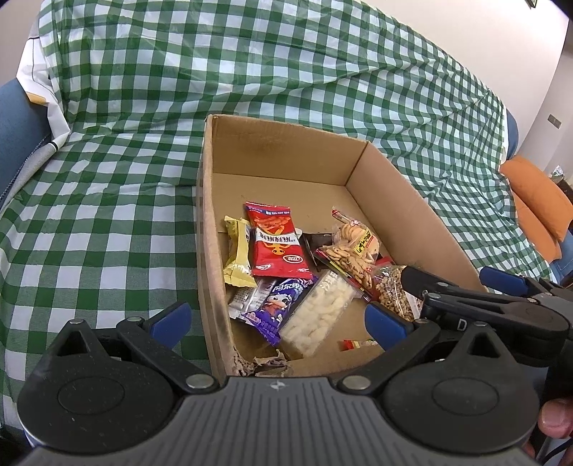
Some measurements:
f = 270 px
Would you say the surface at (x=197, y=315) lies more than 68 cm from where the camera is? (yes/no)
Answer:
No.
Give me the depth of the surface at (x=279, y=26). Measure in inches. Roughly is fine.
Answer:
Approx. 18 in.
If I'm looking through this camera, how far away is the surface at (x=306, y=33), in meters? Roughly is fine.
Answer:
Approx. 0.49 m.
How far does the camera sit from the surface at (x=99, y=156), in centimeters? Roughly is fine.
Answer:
Approx. 39 cm.
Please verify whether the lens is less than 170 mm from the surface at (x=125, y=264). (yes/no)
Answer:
No.
